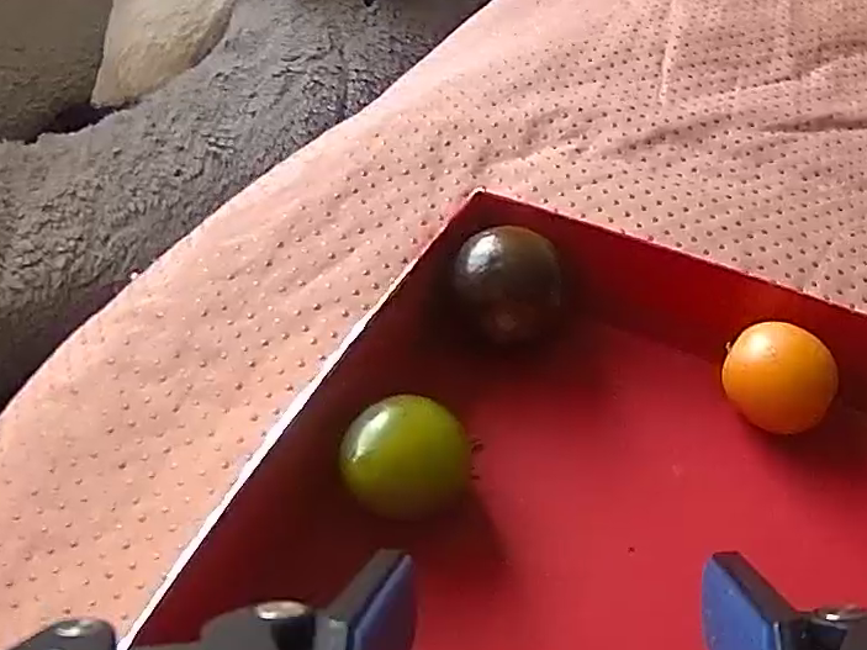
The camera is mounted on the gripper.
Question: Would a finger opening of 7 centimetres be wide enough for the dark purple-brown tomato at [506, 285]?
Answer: yes

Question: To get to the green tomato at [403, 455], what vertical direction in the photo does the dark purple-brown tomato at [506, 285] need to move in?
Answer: down

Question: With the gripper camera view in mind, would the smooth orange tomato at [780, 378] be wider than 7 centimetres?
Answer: no

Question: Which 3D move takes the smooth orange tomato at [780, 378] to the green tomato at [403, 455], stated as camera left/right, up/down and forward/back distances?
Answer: left 9.7 centimetres / down 1.6 centimetres / back 4.2 centimetres

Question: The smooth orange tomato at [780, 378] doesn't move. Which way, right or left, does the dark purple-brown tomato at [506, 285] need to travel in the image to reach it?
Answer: right

